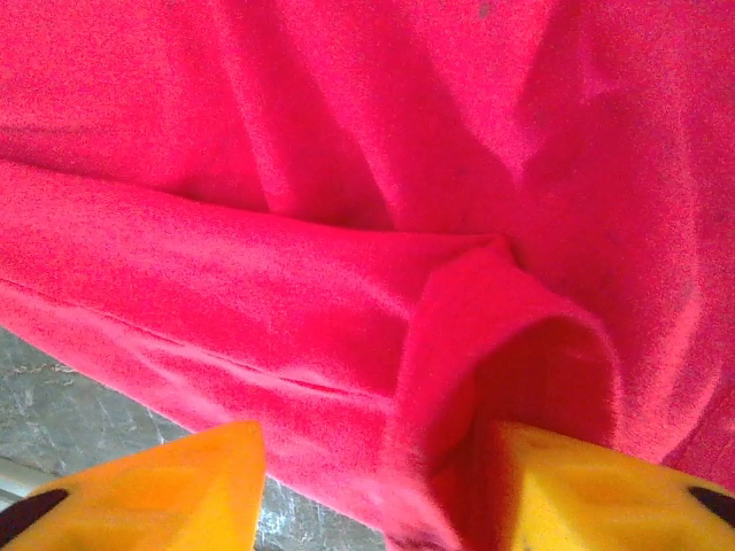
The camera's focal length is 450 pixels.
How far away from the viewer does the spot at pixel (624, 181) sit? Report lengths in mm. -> 85
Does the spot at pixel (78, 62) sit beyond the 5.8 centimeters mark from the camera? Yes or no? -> yes
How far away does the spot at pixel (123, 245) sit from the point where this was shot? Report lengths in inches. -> 5.0
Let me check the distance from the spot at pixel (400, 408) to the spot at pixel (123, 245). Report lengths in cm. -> 9.3
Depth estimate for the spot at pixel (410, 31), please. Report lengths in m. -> 0.090
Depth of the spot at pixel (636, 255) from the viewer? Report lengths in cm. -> 8.7
